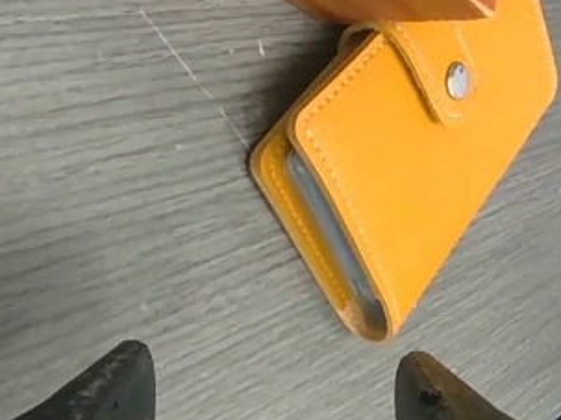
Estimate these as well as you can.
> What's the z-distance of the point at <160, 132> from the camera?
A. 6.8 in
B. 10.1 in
A
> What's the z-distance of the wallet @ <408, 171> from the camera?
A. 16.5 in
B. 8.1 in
B
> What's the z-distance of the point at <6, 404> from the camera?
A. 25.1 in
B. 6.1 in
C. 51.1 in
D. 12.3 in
B
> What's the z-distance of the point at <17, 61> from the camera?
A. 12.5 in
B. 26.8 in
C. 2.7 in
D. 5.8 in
D
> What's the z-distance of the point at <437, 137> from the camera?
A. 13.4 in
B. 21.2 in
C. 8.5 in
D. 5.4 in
C
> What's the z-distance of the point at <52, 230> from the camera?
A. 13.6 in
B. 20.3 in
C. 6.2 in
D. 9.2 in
C
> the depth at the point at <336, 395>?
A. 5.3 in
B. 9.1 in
B
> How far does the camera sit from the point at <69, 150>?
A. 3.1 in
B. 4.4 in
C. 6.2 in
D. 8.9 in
C
